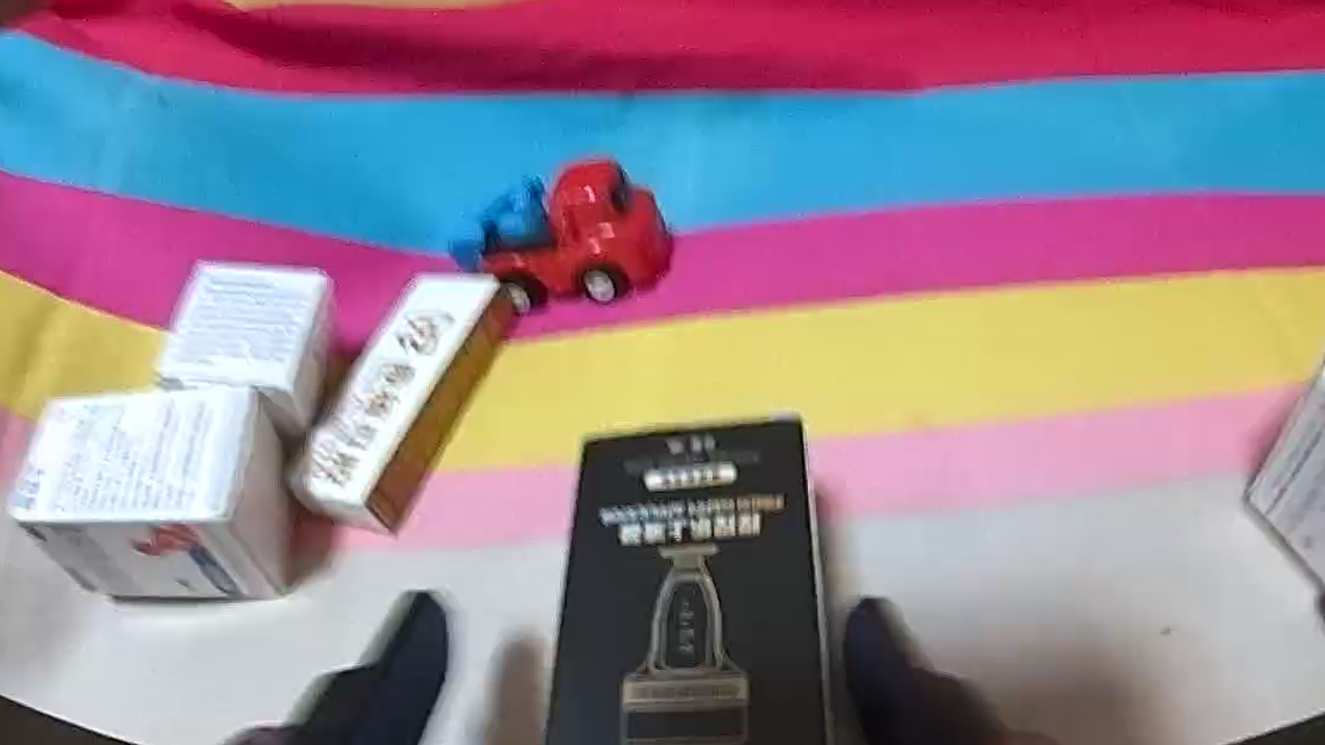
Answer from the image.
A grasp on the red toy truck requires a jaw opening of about five centimetres.
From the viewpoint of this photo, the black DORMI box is ten centimetres away.
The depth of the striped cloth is twenty centimetres.
